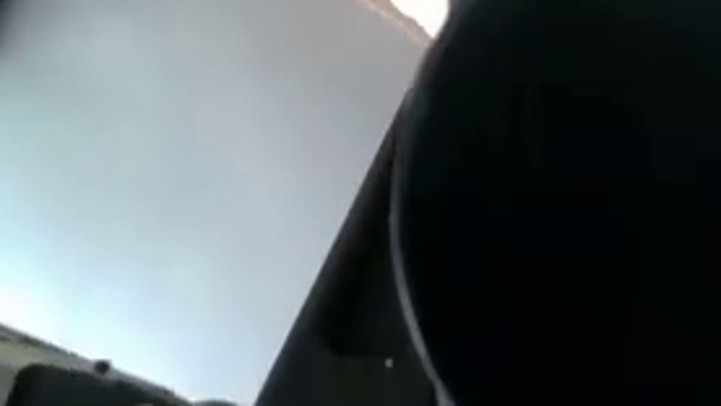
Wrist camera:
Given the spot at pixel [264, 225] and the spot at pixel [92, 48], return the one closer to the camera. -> spot at pixel [264, 225]
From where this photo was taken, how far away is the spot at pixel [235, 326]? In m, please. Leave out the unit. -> 1.52
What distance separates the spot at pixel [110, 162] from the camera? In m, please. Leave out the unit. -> 1.69
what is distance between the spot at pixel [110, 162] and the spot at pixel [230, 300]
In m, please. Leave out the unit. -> 0.38
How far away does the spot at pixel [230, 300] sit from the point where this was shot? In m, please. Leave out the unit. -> 1.52
